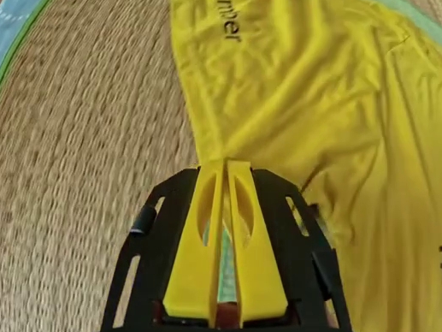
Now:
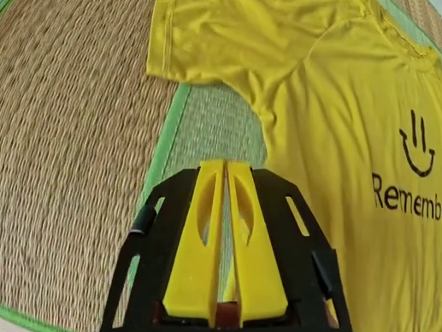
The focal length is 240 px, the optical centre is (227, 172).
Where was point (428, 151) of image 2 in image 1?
out of view
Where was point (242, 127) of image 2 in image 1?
hidden
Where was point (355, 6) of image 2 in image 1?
[391, 31]
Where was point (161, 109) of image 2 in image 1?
hidden
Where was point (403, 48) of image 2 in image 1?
out of view
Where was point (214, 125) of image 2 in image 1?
hidden
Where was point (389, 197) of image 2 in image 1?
out of view
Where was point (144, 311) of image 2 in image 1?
on the gripper
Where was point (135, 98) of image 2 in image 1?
hidden
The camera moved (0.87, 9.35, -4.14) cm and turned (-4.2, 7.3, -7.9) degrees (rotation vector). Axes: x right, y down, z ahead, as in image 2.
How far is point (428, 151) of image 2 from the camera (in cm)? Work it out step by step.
Match in image 1: out of view, so can't triangulate
Depth by eye ≈ 33.3 cm
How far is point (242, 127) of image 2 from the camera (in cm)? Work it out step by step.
Match in image 1: hidden, so can't triangulate
Depth by eye ≈ 22.2 cm
